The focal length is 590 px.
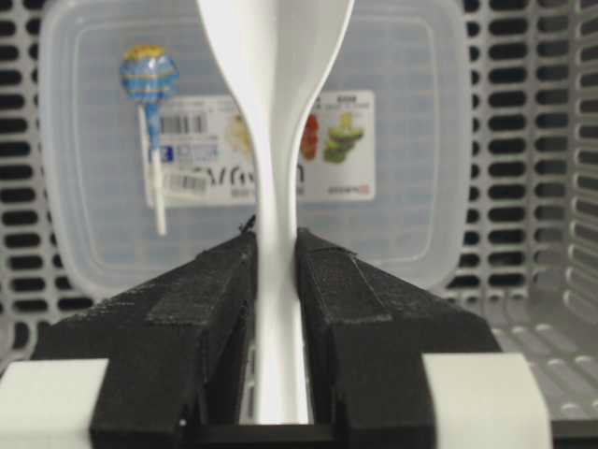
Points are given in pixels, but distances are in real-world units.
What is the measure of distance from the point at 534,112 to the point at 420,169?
0.409 feet

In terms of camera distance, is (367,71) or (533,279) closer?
(367,71)

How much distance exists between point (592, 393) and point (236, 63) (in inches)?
10.49

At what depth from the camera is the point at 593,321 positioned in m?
0.347

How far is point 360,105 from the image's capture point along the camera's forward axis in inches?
11.52

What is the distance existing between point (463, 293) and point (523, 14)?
0.180 metres

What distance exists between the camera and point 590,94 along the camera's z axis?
13.45 inches

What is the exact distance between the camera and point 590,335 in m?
0.344

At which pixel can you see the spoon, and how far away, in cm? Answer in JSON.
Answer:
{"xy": [276, 186], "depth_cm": 16.1}

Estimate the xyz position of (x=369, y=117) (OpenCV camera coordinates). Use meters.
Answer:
(0.040, -0.051, 0.294)

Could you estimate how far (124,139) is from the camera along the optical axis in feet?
0.958

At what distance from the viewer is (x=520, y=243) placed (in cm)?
39.0

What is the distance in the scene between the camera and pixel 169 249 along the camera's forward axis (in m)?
0.301

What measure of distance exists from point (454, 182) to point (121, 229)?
0.169 metres

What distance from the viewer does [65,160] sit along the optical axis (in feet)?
0.957

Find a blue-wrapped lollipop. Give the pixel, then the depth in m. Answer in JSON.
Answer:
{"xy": [149, 85], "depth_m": 0.264}

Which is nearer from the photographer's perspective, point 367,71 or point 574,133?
point 367,71

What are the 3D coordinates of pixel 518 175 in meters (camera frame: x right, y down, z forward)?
(0.149, -0.029, 0.384)

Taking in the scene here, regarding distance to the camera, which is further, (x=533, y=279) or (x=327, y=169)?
(x=533, y=279)
